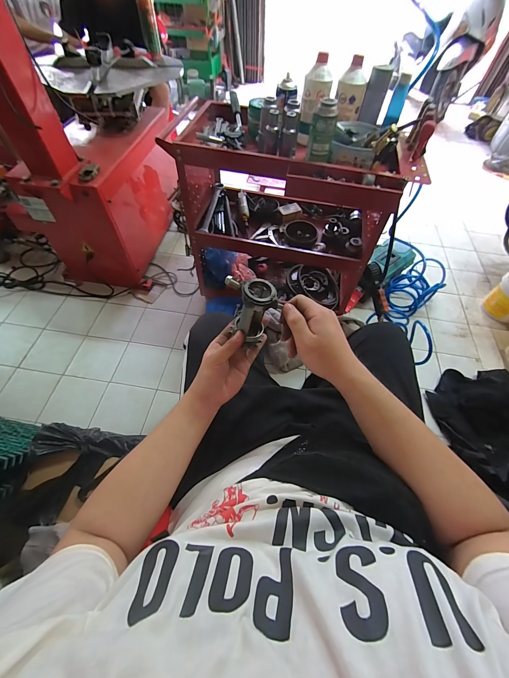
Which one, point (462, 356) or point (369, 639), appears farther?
point (462, 356)

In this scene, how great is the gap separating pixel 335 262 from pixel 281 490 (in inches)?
50.56

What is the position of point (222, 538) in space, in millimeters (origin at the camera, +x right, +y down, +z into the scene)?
(-32, 201, 280)

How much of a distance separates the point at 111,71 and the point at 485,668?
1880 mm

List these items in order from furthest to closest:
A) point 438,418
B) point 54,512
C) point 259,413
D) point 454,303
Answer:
point 454,303 > point 438,418 > point 54,512 > point 259,413

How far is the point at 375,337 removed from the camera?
24.29 inches

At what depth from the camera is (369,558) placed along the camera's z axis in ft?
0.761

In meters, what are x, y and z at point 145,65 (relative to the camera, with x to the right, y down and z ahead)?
(-0.504, -1.268, 1.285)

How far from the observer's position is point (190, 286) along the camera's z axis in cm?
151.5

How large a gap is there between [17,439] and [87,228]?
2.808ft

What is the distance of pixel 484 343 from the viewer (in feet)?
4.616

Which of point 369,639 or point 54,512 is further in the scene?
point 54,512

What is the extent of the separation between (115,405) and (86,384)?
6.90 inches

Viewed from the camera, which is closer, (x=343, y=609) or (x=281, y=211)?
(x=343, y=609)

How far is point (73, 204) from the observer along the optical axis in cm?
110.3

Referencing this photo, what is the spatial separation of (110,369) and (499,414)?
1.640m

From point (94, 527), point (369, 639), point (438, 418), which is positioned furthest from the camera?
point (438, 418)

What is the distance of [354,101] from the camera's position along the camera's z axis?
0.866 meters

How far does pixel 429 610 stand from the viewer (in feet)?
0.621

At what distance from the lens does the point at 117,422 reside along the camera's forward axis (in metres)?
1.060

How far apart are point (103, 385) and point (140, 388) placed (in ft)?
0.501

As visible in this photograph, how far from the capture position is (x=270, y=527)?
0.933 feet

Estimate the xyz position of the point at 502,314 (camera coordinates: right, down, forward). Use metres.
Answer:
(1.288, -0.129, 1.440)
